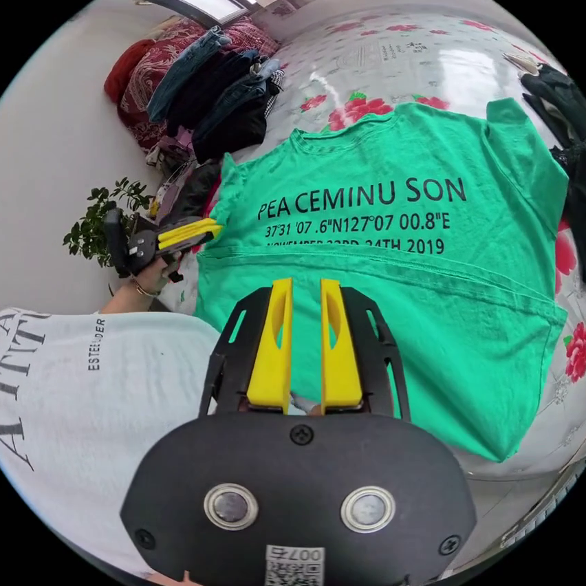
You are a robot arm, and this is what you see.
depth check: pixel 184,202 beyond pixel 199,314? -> Yes.
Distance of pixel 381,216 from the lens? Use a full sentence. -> From where the picture was taken, pixel 381,216 is about 9.4 inches away.
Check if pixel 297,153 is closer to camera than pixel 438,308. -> No.
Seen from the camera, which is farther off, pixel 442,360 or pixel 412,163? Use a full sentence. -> Between pixel 442,360 and pixel 412,163, the greater distance from the camera belongs to pixel 412,163.
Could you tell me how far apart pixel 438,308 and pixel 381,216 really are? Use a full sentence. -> Pixel 438,308 and pixel 381,216 sit about 5.6 inches from each other.
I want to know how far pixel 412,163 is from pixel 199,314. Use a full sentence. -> The distance of pixel 412,163 from pixel 199,314 is about 20.6 inches.
